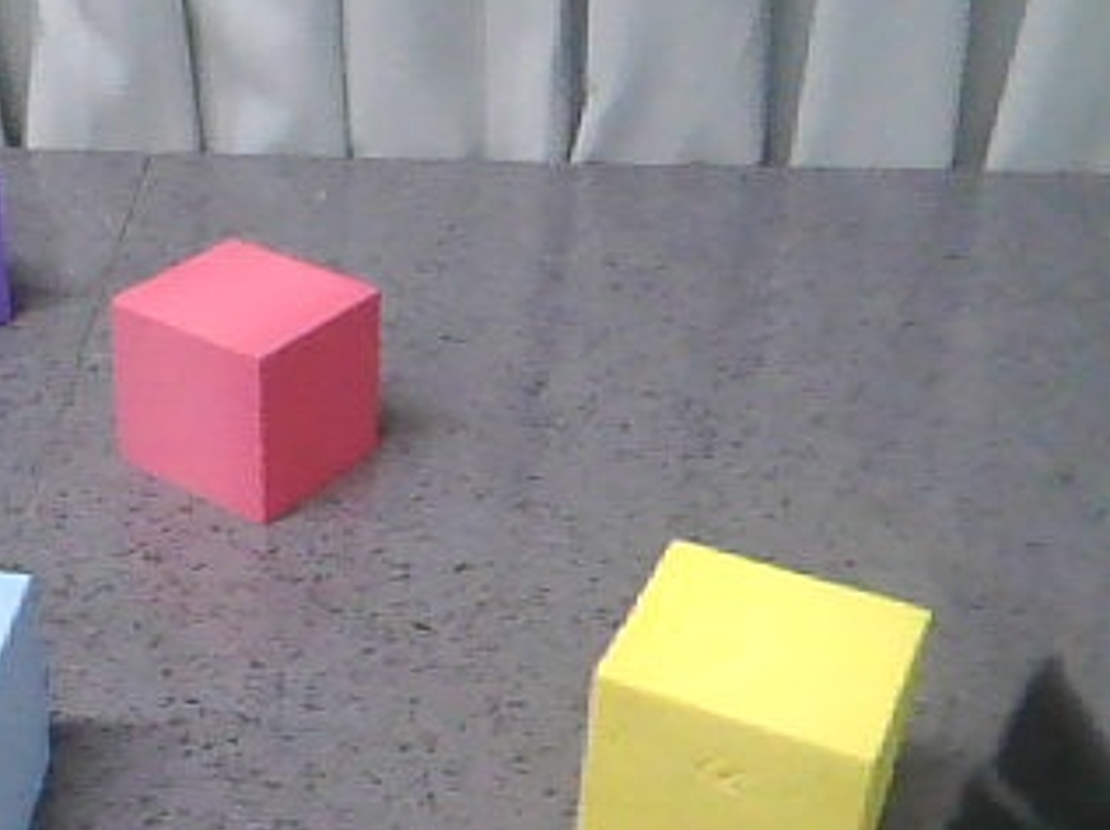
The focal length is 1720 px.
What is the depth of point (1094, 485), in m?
0.560
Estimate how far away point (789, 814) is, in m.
0.373
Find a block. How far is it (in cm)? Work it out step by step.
Location: (754, 684)
Edges: (591, 699), (887, 786)
Size in the image = √((887 − 591)² + (786 − 699)²) = 309 px
True size ≈ 6.4 cm
Depth = focal length × true size / size in the image = 1720 × 6.4 / 309 = 35.6 cm
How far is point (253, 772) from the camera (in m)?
0.439
